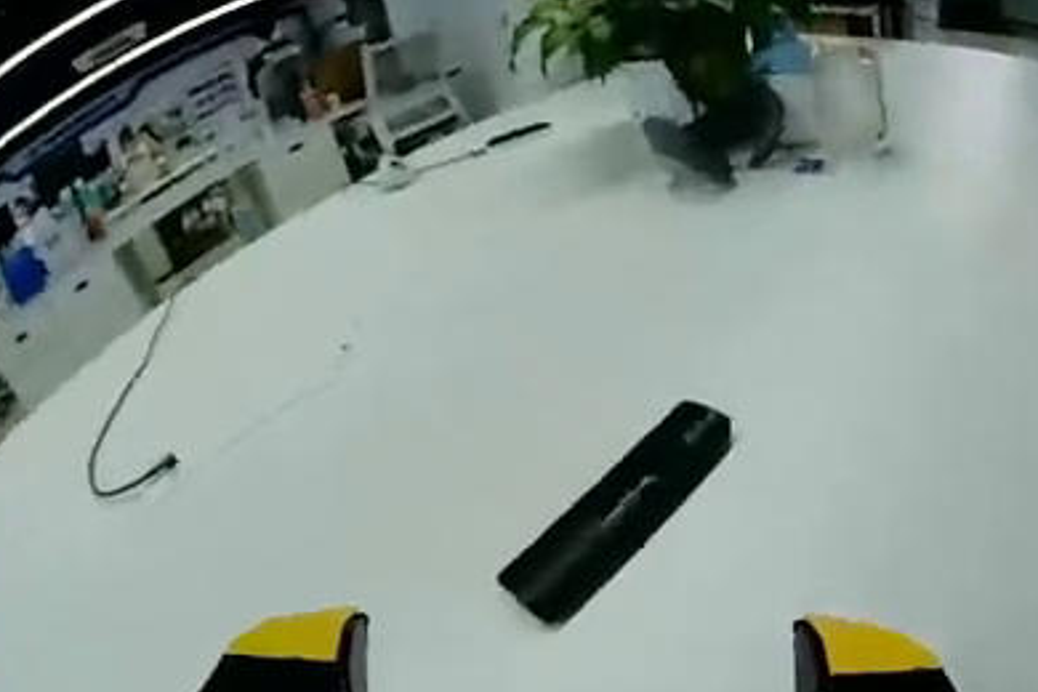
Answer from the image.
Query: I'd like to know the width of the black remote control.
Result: 4 centimeters
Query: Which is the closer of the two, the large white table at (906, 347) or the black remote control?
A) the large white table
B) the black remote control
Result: B
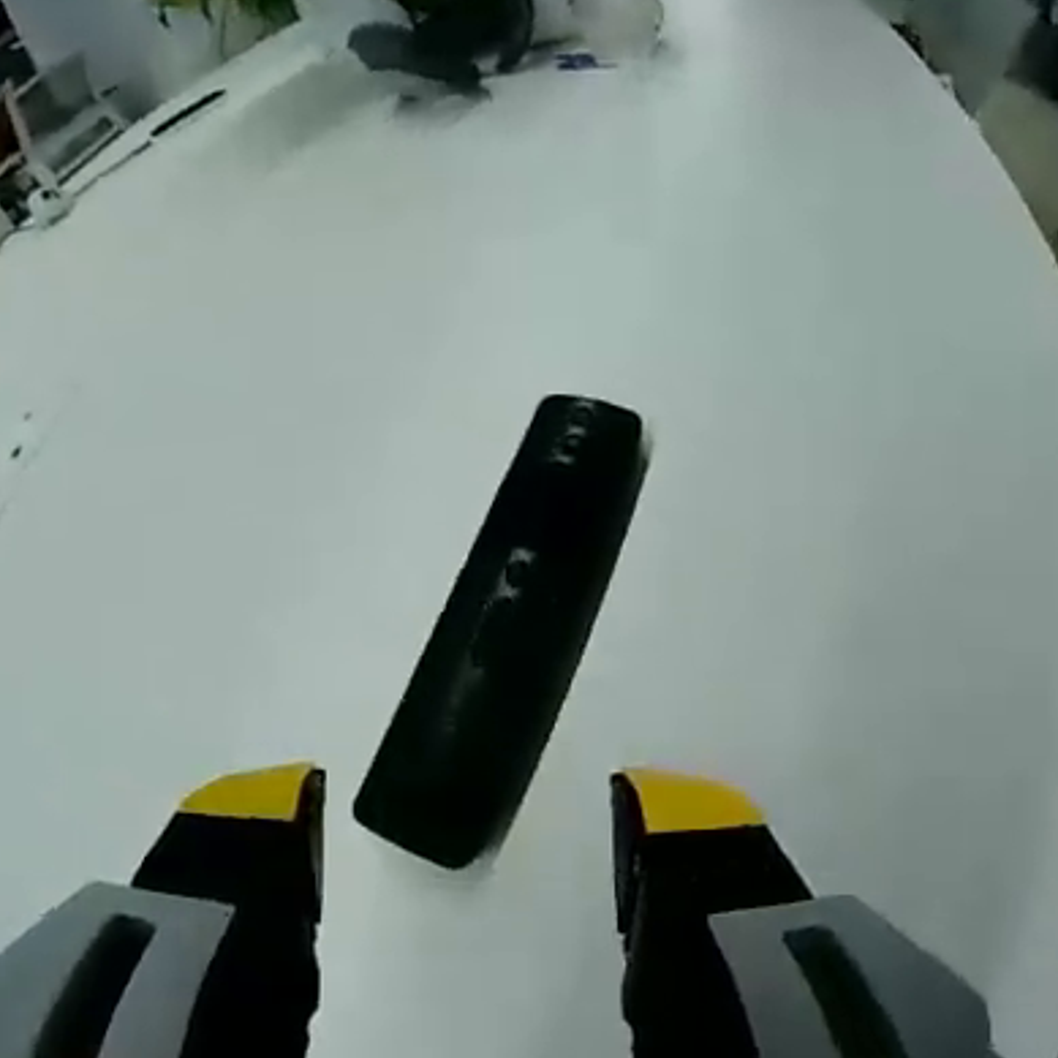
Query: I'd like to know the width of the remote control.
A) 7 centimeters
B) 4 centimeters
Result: B
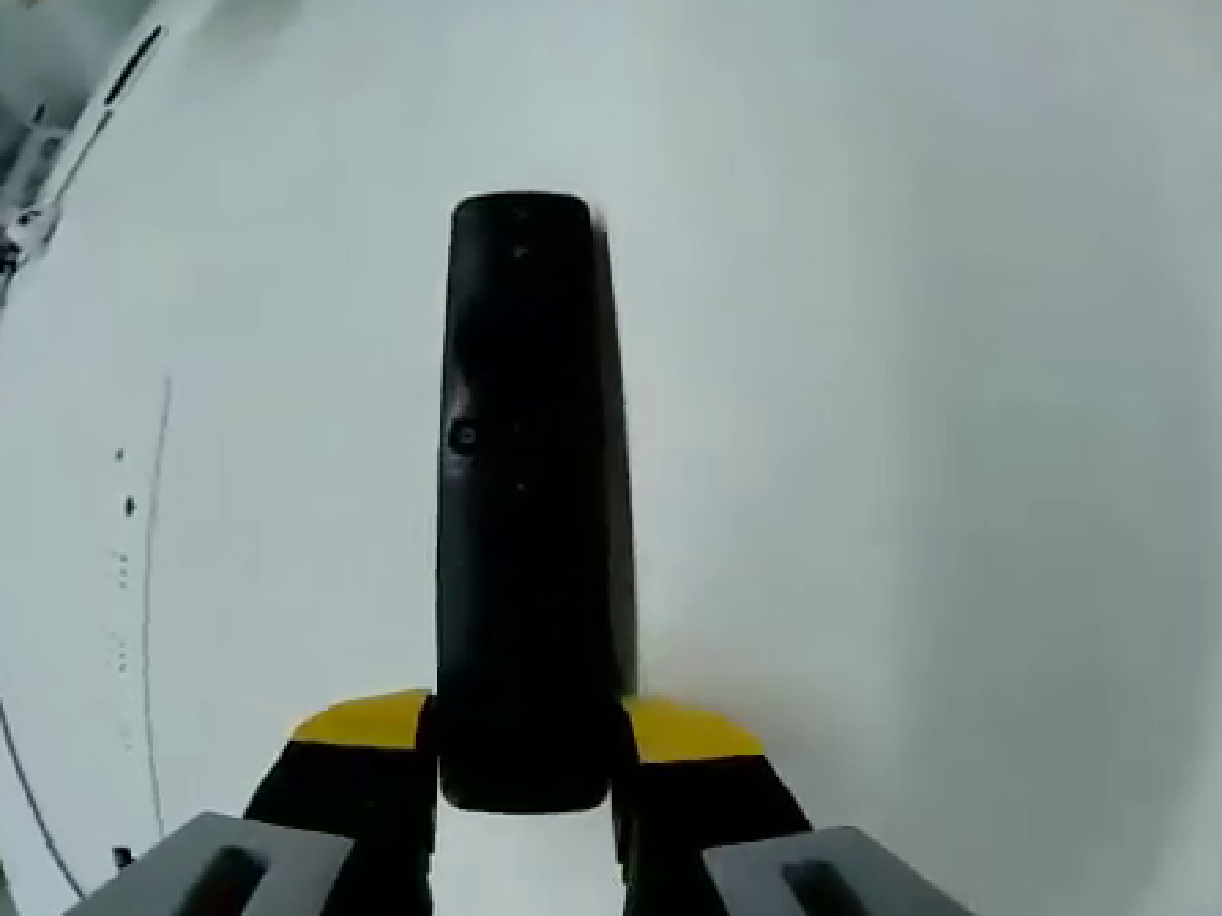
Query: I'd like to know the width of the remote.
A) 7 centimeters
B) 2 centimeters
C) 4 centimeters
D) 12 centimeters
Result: C
